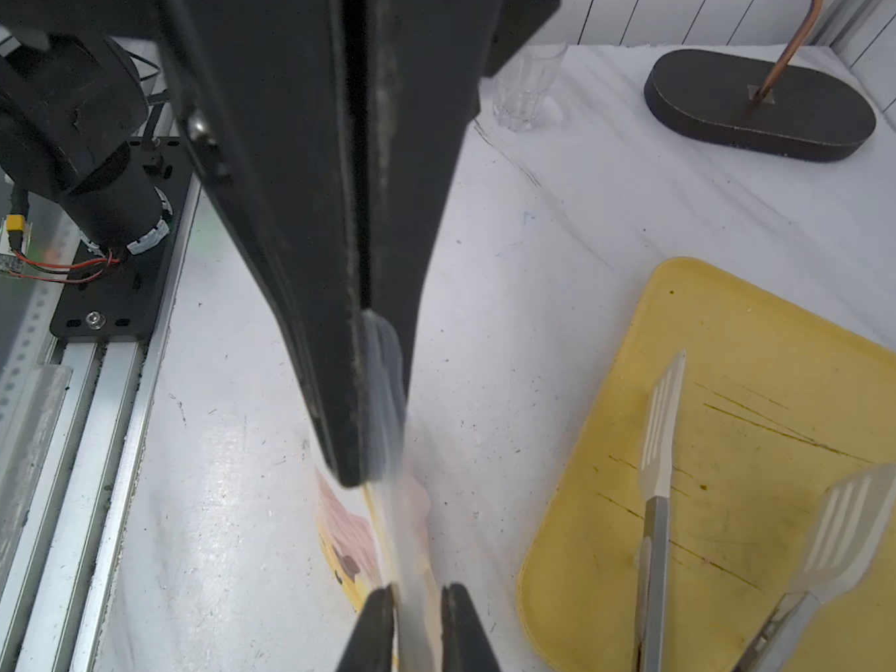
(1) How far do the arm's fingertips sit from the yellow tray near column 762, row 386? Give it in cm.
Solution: 34.3 cm
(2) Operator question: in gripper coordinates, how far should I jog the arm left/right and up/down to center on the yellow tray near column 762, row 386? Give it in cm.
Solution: right by 25.1 cm / down by 7.4 cm
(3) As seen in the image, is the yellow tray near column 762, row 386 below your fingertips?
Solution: no
